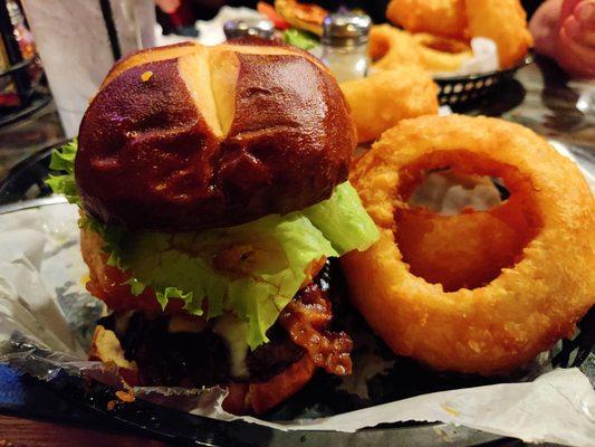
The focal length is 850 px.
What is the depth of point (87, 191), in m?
0.355
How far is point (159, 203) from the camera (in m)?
0.345
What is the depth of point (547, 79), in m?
0.748
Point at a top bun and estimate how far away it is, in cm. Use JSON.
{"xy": [211, 138], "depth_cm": 34.5}
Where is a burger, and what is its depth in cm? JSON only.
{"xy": [216, 217], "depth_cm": 35.0}
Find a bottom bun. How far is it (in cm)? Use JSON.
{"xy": [237, 390], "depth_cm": 38.3}
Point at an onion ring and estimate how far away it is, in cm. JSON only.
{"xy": [414, 50], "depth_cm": 66.3}
